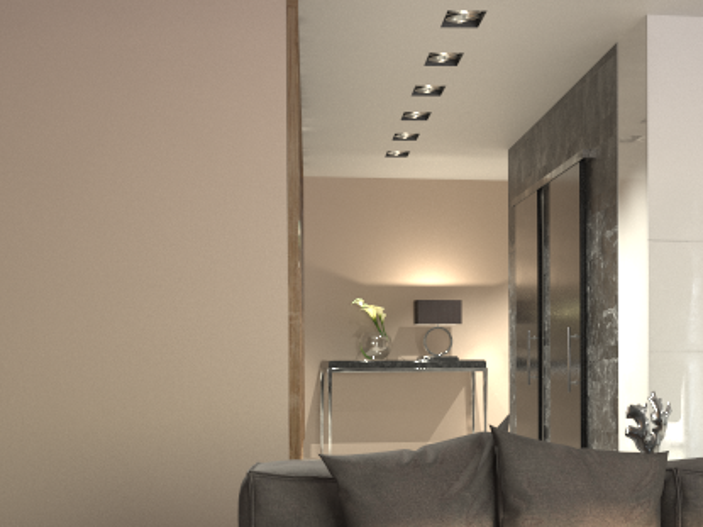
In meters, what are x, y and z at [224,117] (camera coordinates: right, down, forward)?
(-0.51, -0.58, 6.08)

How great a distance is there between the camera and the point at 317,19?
22.9 ft

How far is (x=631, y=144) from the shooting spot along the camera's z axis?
7.17 m

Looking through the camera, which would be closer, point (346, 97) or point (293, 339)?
point (293, 339)

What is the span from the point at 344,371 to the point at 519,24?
6158 mm

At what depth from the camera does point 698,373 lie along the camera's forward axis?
22.4ft

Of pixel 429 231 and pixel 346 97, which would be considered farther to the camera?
pixel 429 231

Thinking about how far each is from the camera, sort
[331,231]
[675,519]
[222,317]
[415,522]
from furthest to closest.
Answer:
[331,231]
[222,317]
[675,519]
[415,522]

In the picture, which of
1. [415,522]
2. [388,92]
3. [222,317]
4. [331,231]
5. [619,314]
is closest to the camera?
[415,522]

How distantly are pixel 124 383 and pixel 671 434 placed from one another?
2.52 metres

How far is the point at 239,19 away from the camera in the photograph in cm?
610

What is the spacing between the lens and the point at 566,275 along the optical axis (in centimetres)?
868

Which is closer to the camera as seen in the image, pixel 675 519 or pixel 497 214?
pixel 675 519

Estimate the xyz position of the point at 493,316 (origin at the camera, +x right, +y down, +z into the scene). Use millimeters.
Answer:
(1301, 482, 13562)

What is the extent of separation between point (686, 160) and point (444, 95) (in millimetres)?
2470

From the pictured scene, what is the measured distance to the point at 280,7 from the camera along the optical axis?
20.0 feet

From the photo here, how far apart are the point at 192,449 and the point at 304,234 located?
7360 millimetres

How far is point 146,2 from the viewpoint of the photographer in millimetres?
6099

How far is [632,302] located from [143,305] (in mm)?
2432

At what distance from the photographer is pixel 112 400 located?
6003 millimetres

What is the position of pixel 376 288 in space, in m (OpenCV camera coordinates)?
(0.23, 0.23, 13.38)

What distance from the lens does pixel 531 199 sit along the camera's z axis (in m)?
10.1

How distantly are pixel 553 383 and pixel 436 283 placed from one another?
4410 mm
